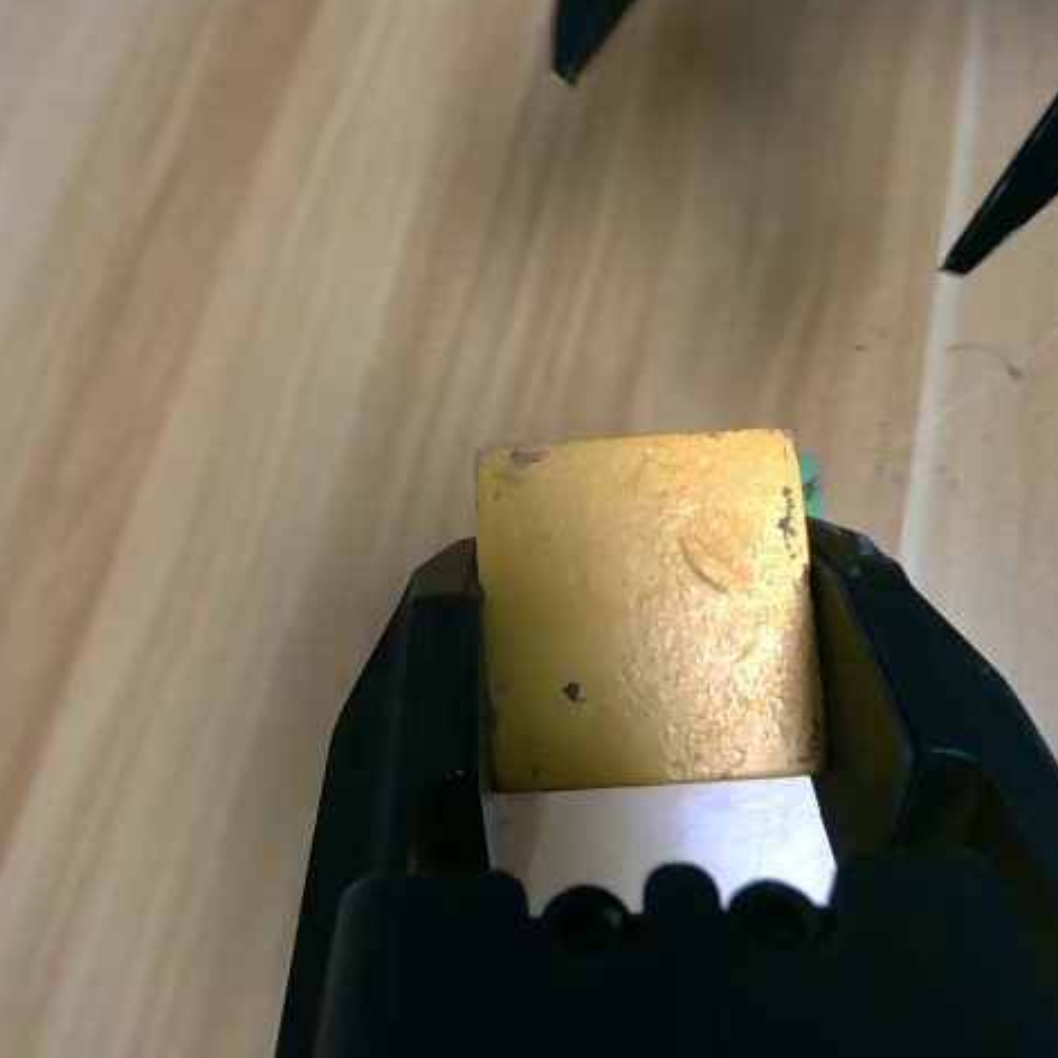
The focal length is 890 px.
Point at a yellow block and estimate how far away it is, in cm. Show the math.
Pixel: (652, 654)
Edges: (634, 440), (660, 782)
Apparent size = sqrt((660 - 634)**2 + (782 - 440)**2) = 343 px
True size ~ 4.1 cm
Depth = focal length * true size / apparent size = 890 * 4.1 / 343 = 10.6 cm
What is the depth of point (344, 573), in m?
0.26
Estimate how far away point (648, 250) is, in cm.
27.6
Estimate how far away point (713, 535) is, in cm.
10.5
